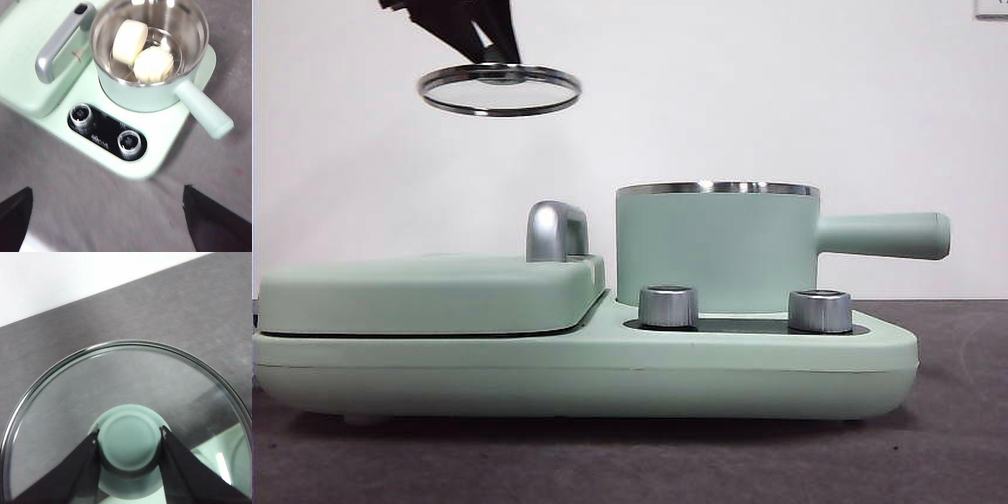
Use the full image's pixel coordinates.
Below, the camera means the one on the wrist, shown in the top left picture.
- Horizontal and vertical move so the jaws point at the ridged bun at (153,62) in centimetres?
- 6.1 centimeters right, 2.8 centimeters up
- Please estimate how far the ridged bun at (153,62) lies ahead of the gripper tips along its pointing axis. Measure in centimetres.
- 26.4 centimeters
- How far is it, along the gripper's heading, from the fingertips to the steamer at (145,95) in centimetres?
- 24.2 centimeters
